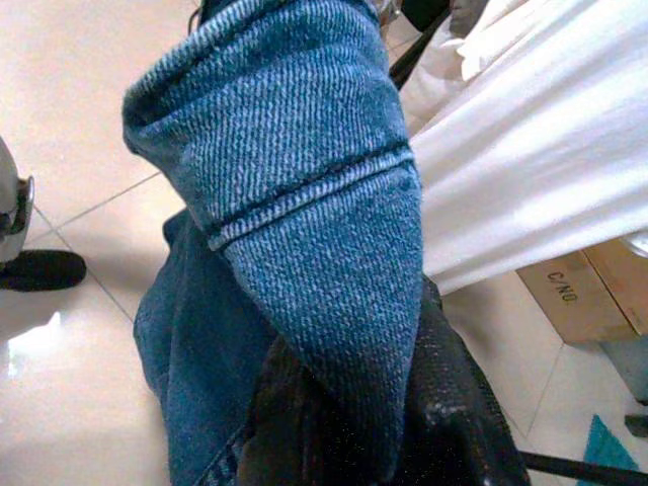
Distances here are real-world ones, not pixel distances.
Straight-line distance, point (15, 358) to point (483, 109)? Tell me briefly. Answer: Best guess: 0.736 metres.
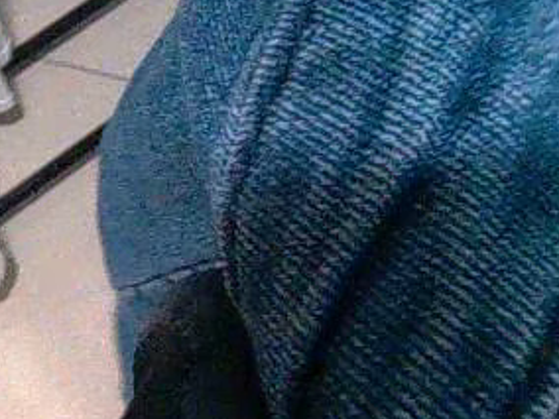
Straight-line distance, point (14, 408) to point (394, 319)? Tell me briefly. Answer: Best guess: 0.669 metres.
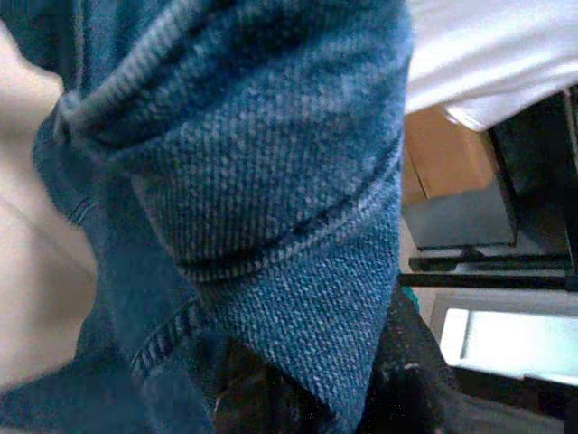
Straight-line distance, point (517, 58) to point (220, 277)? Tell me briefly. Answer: Best guess: 0.609 metres.
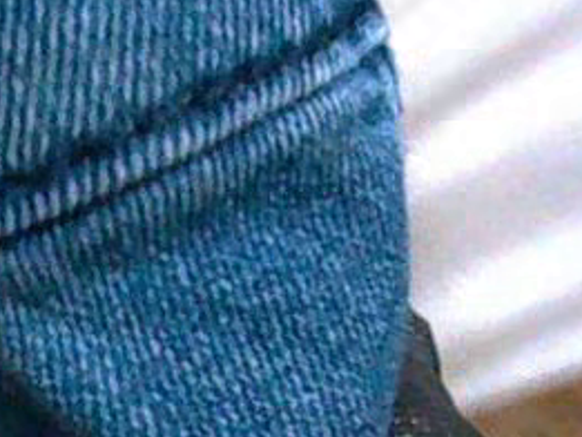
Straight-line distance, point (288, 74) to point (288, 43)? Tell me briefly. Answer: Best guess: 0.002 metres.
